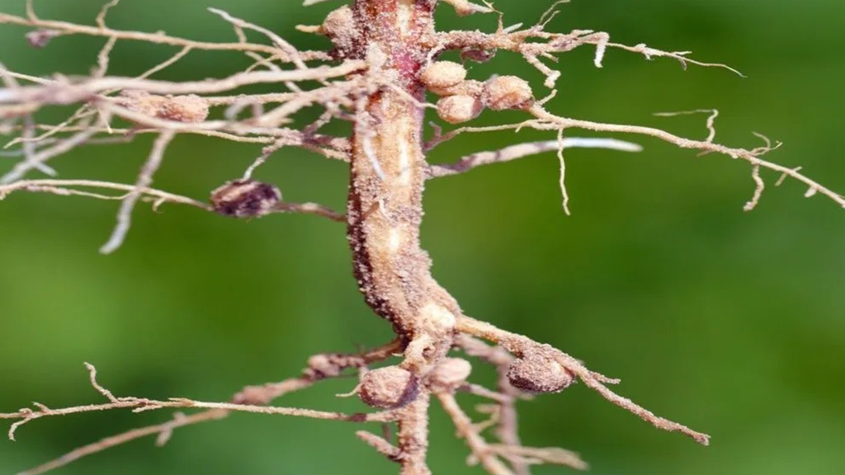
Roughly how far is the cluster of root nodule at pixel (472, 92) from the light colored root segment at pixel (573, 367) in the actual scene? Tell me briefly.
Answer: About 21 millimetres.
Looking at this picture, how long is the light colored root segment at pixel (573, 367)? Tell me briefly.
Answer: It measures roughly 20 millimetres.
